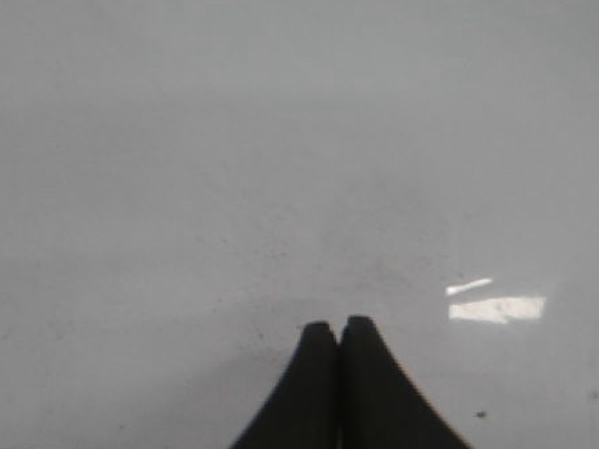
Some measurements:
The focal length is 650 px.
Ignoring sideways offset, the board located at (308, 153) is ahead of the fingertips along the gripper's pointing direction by 0.04 m.
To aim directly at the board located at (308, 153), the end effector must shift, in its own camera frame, up.
